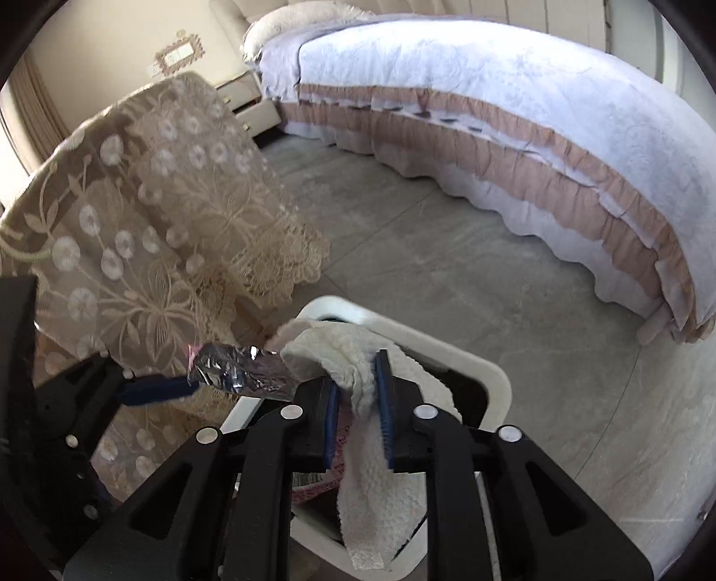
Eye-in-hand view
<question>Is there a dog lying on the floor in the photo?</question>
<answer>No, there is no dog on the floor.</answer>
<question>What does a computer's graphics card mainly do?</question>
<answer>It mainly processes and renders images for display on a screen.</answer>
<question>Quick sanity check: the white paper towel at (358, 469) more than 5 centimeters out from the camera? (Y/N)</question>
<answer>Y</answer>
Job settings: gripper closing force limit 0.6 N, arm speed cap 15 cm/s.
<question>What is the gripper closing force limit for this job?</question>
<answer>0.6 N</answer>
<question>Verify: point (328, 418) has smaller depth from the camera than point (211, 119). (Y/N)</question>
<answer>Y</answer>
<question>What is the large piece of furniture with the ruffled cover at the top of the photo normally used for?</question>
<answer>It is normally used for sleeping or resting.</answer>
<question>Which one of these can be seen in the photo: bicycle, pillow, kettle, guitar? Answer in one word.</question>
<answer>Pillow</answer>
